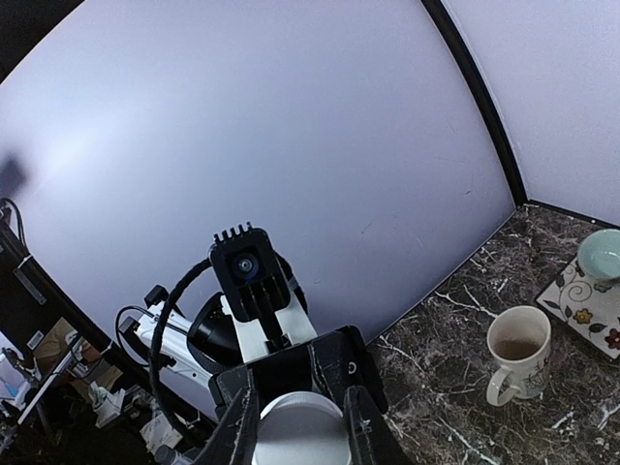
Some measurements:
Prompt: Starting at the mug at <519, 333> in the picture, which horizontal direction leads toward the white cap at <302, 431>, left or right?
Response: left

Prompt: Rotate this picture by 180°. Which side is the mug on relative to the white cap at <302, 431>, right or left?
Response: left

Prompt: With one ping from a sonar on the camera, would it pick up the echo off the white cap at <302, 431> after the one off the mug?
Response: no

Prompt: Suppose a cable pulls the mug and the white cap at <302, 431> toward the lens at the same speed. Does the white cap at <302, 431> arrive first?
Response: yes

